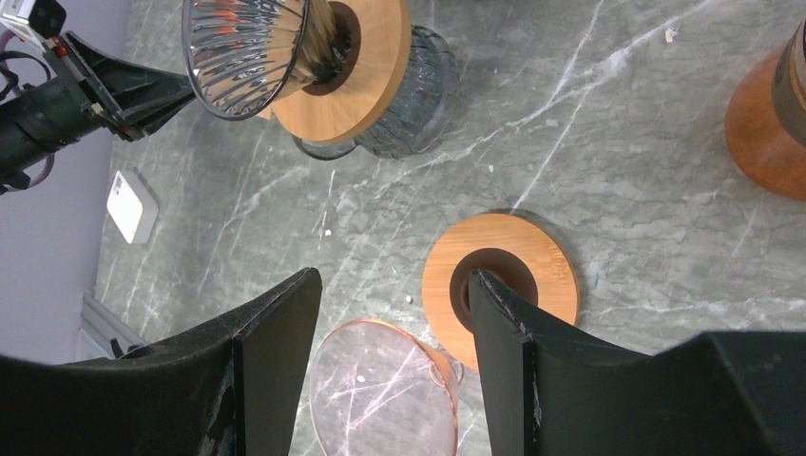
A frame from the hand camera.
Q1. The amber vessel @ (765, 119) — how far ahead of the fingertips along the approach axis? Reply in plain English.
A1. About 78mm.

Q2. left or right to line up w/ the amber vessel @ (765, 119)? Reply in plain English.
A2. Right, judging by the image.

